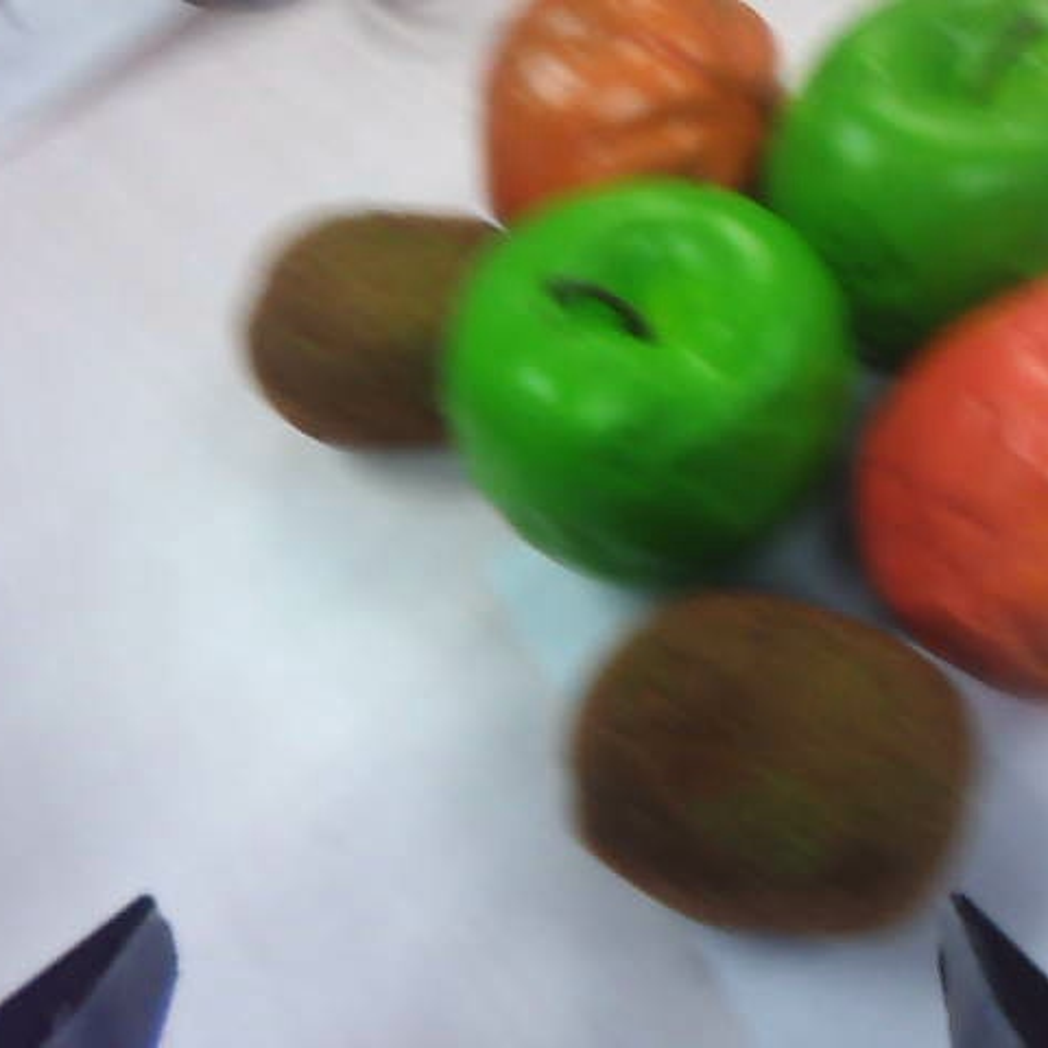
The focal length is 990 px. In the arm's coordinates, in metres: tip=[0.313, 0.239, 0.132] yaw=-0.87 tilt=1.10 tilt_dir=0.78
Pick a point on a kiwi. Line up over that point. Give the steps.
Kiwi: at (771, 754)
Where the gripper would land: (692, 1014)
Gap right in the picture ≈ 0.019 m
Gap up in the picture ≈ 0.031 m
Picture right, in the arm's axes = (cos(yaw), sin(yaw)) = (cos(-0.87), sin(-0.87)) = (0.645, -0.764)
Picture up, in the arm's axes = (-sin(yaw), cos(yaw)) = (0.764, 0.645)
Move = gap right × picture right + gap up × picture up = 0.019 × (0.645, -0.764) + 0.031 × (0.764, 0.645) = (0.036, 0.005) m
New position = tip + move = (0.313, 0.239) + (0.036, 0.005) = (0.349, 0.244) m
Length of the move = √(0.036² + 0.005²) = 0.036 m
Lined up already (within 0.02 m)? 0.036 ≥ 0.02, so no
